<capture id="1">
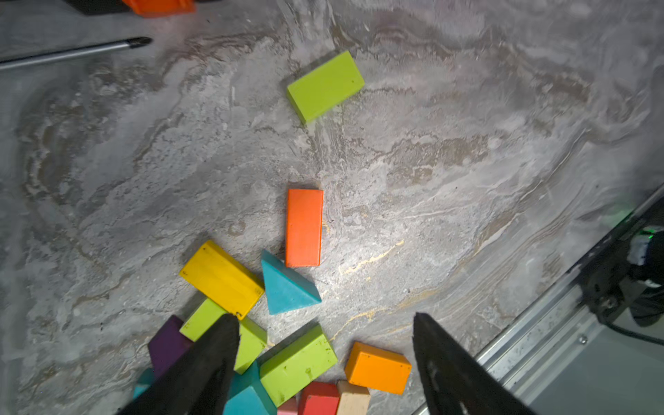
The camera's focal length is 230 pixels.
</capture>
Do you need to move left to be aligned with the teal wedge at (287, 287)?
yes
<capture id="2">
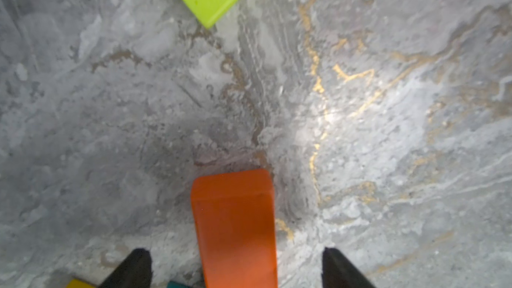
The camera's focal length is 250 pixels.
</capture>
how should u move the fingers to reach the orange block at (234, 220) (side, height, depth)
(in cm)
0 to the left, 2 up, 0 back
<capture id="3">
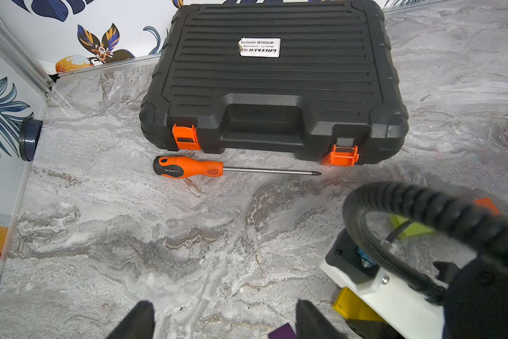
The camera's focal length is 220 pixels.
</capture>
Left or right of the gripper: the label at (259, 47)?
right
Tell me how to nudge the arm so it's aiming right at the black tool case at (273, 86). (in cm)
7 to the right, 7 up
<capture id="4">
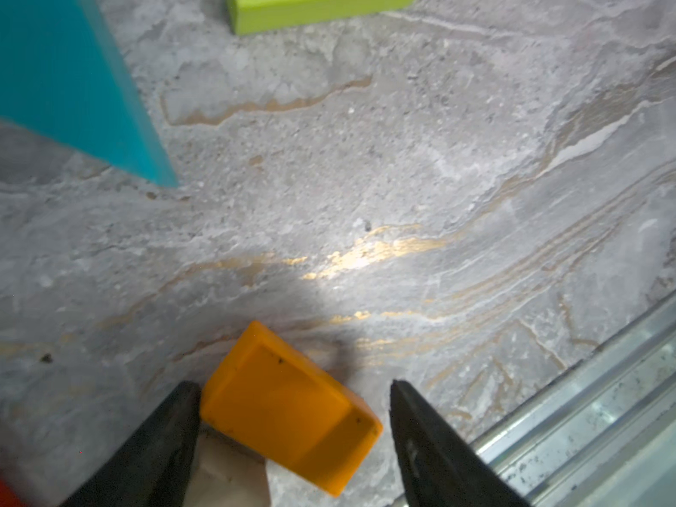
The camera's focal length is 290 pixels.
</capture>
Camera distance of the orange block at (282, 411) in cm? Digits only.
9
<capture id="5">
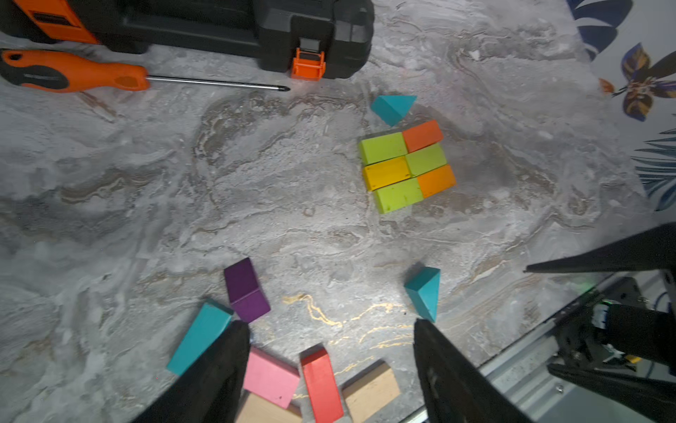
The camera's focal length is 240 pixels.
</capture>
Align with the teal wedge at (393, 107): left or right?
right
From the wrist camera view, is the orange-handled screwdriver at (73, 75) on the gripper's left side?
yes
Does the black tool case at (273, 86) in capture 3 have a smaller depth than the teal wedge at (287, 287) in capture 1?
no
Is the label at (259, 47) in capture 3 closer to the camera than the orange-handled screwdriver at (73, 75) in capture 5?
no
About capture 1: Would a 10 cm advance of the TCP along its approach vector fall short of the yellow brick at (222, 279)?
no
